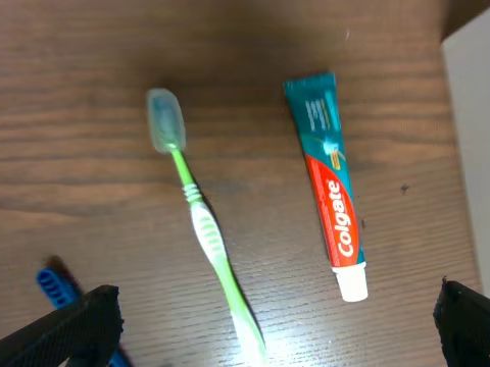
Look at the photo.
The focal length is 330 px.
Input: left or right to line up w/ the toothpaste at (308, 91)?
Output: right
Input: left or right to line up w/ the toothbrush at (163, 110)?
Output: left
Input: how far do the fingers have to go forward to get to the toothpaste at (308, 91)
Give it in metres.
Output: 0.146 metres
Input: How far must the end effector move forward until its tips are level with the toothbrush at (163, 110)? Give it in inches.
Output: 4.6 inches
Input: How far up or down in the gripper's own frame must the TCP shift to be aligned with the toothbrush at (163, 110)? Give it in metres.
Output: 0.027 metres up
